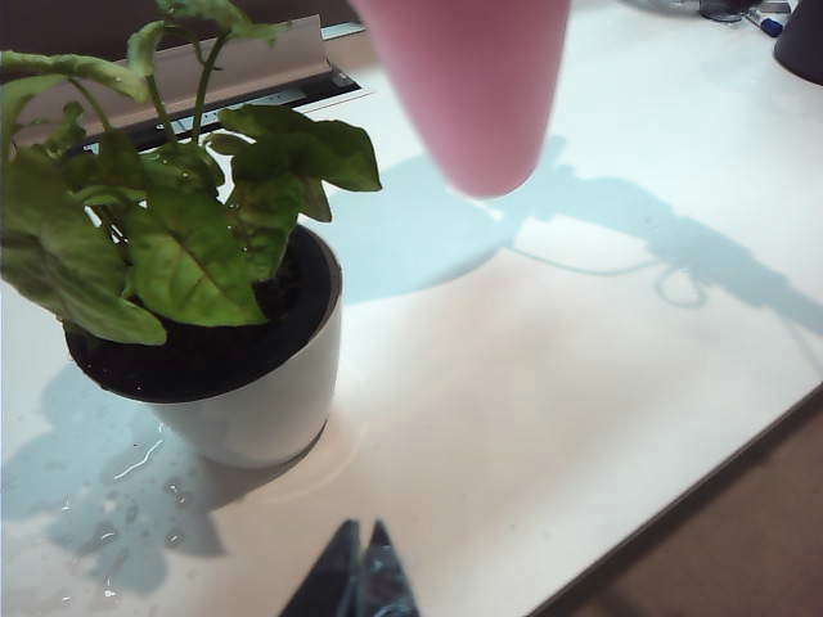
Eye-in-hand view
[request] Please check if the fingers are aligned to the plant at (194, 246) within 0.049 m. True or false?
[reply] False.
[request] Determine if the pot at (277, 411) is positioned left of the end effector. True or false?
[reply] True.
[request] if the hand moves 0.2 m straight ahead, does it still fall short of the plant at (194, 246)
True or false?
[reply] False.
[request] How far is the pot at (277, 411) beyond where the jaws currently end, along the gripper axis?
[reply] Approx. 7.2 in.
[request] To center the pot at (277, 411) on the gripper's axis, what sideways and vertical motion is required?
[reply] Left 2.8 in / down 4.7 in.
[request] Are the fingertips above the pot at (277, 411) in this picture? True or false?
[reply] False.
